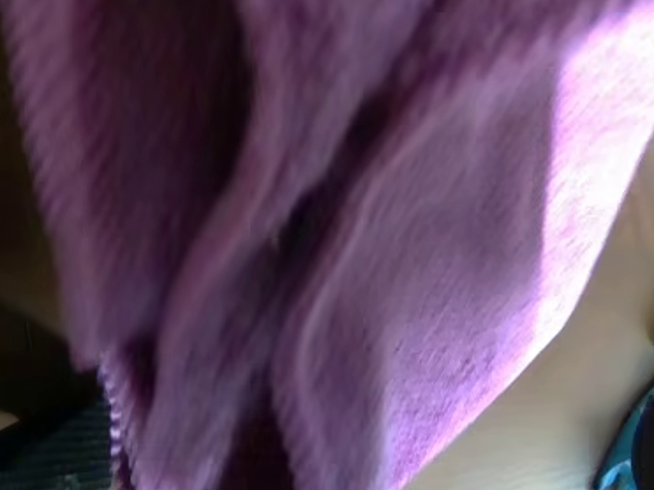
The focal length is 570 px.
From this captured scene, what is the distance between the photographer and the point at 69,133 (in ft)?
0.242

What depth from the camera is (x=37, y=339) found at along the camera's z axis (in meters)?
0.090

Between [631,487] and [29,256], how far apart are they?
0.560 m

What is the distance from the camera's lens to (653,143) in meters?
0.275

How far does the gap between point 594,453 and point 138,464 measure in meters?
0.415

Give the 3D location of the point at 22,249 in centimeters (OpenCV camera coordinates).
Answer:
(-4.3, 0.1, 8.3)

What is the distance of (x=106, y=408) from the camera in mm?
98

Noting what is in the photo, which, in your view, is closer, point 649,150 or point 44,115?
point 44,115

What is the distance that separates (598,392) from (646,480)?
11.99 inches

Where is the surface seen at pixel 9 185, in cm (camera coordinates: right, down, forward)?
(-4.2, -0.8, 7.9)

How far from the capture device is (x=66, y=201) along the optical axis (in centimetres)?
7.6

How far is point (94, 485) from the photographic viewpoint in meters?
0.096

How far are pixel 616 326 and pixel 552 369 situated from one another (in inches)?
3.54

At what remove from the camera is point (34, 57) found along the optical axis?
0.071m

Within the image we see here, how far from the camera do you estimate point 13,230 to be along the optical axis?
3.22 inches

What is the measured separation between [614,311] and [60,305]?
31.5cm

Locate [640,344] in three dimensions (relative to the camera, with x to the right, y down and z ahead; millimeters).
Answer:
(232, 74, 410)

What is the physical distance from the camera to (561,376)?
29.1 cm
